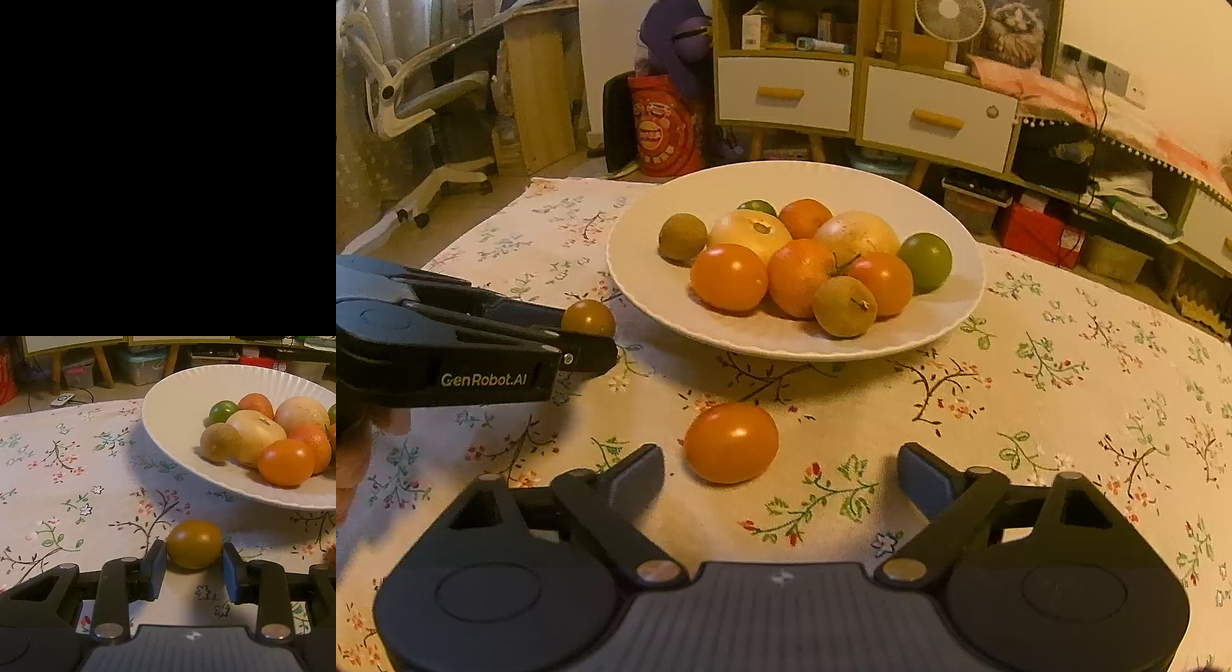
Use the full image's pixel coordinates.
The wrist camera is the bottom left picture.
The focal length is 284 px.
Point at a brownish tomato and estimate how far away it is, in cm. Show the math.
Pixel: (195, 544)
Edges: (190, 520), (197, 569)
Span in pixels = sqrt((197 - 190)**2 + (569 - 520)**2) = 49 px
True span ~ 2.7 cm
Distance = focal length * true span / span in pixels = 284 * 2.7 / 49 = 15.6 cm
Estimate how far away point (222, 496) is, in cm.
20.3
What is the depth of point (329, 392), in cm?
26.9
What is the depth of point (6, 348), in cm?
86.7
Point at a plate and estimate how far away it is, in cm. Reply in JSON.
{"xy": [163, 406], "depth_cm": 22.6}
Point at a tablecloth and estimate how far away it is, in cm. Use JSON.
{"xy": [11, 470], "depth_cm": 20.9}
